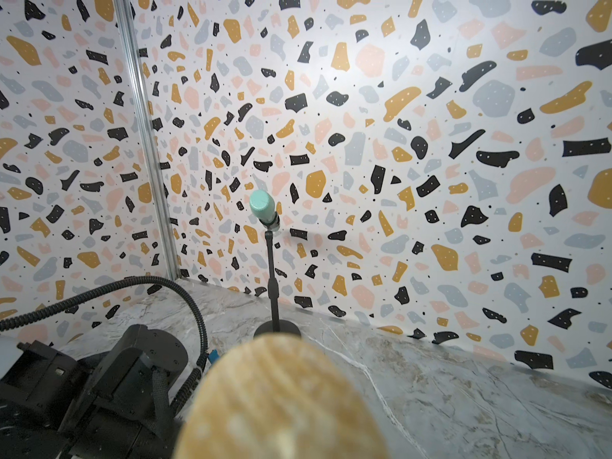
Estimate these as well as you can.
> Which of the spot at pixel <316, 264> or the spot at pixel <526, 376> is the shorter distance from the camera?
The spot at pixel <526, 376>.
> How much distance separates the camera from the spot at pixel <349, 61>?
Approx. 557 mm.
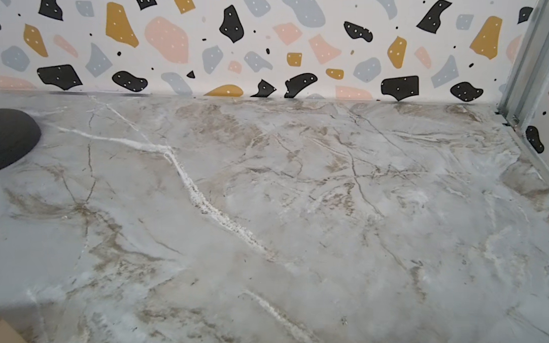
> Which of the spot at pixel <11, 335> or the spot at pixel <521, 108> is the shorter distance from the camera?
The spot at pixel <11, 335>.
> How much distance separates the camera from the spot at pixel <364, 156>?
Approx. 374 mm.
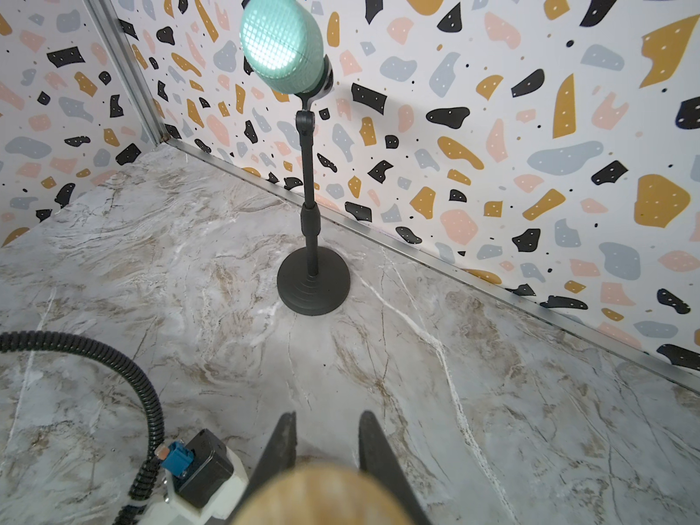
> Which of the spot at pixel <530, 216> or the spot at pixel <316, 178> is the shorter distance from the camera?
The spot at pixel <530, 216>.
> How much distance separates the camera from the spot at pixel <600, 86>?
Approx. 300 mm.
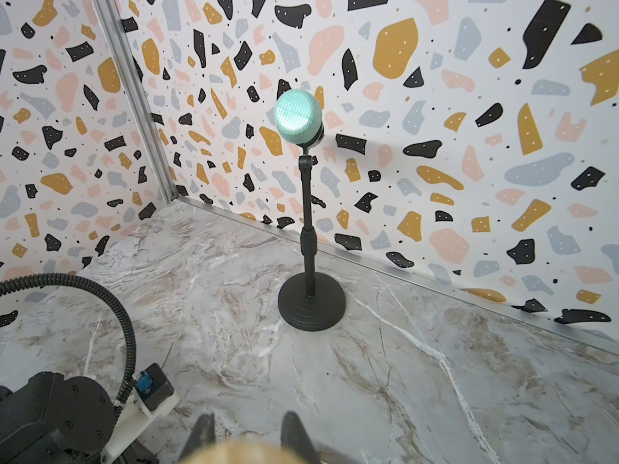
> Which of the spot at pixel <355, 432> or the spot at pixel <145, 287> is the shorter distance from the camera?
The spot at pixel <355, 432>.
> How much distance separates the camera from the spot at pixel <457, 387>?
Approx. 454 mm.
